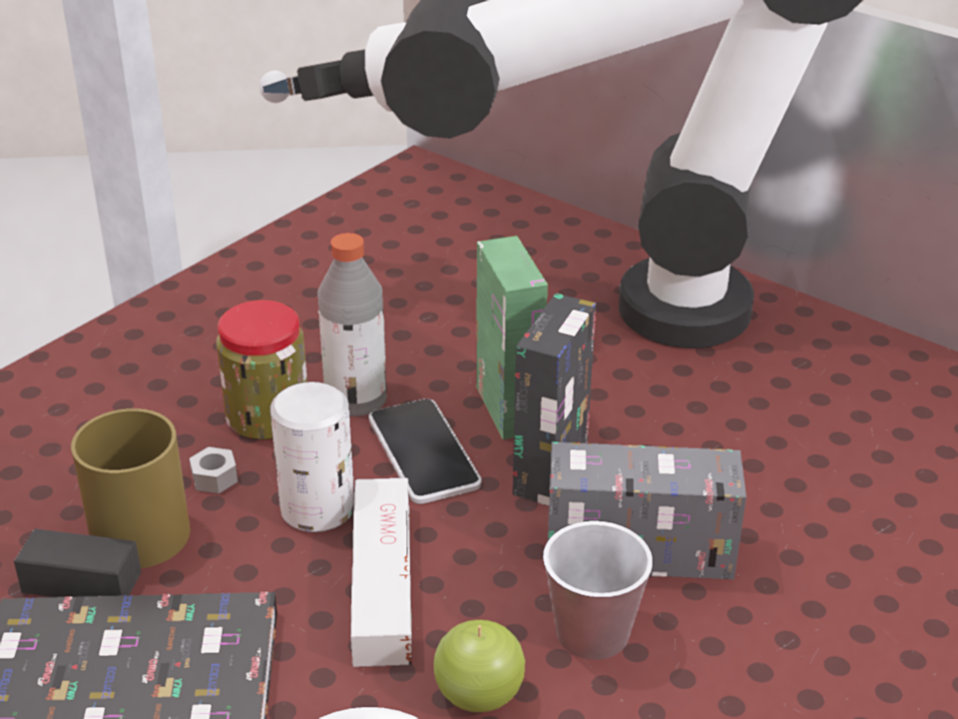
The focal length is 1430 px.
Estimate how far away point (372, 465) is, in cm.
134.6
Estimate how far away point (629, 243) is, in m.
1.681
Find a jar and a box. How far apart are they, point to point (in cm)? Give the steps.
Jar: at (258, 362), depth ≈ 131.8 cm
Box: at (504, 322), depth ≈ 130.1 cm
Offset in the image plane ≈ 22.9 cm
Depth offset = 131.8 − 130.1 = 1.7 cm
Straight-line distance = √(offset in the image plane² + depth offset²) = √(22.9² + 1.7²) = 23.0 cm
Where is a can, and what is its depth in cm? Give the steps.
Position in the image: (312, 456)
Edges: (307, 382), (318, 532)
Size in pixels = √((318 − 307)² + (532 − 382)²) = 150 px
True size ≈ 13.4 cm
Depth = focal length × true size ÷ size in pixels = 1430 × 13.4 ÷ 150 = 127.7 cm
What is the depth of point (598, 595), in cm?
109.1
